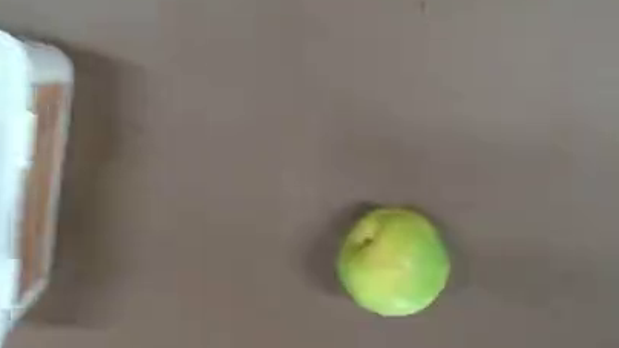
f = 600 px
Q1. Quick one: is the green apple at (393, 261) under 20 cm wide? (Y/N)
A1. Y

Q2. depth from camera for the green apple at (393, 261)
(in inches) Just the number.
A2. 16.9

